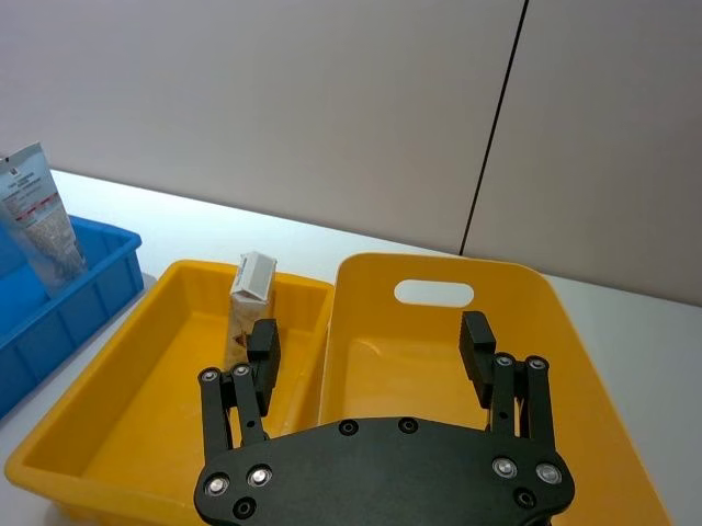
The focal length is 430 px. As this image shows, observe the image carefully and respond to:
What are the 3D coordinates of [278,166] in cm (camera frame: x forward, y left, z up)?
(57.0, 9.9, 12.7)

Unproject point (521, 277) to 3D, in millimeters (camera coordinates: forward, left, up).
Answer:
(375, -147, -14)

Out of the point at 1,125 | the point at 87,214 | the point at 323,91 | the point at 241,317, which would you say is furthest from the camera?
the point at 1,125

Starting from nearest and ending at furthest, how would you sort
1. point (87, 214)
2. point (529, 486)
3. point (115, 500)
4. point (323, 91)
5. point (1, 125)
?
1. point (529, 486)
2. point (115, 500)
3. point (323, 91)
4. point (87, 214)
5. point (1, 125)

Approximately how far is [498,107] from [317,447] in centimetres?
42.3

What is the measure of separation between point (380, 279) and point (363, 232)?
0.683 feet

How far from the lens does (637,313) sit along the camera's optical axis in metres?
0.503

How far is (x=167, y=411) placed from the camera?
37.6cm

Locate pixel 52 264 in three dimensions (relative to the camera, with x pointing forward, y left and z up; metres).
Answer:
(0.453, 0.319, -0.003)

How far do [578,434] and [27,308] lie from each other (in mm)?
559

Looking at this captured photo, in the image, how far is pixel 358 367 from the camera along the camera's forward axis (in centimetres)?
42.9

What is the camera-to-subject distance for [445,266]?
380 mm

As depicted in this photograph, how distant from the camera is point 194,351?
427 mm

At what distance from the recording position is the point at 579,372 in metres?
0.306

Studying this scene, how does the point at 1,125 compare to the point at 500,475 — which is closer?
the point at 500,475

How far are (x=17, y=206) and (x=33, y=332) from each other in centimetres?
11.8

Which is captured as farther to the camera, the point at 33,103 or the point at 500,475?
the point at 33,103

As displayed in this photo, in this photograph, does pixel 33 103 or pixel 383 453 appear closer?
pixel 383 453

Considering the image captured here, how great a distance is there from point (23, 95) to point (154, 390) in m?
0.533

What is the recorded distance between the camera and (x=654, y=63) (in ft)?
1.258

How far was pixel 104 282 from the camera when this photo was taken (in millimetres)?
426

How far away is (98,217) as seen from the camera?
604 millimetres

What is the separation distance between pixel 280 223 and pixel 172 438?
327 mm
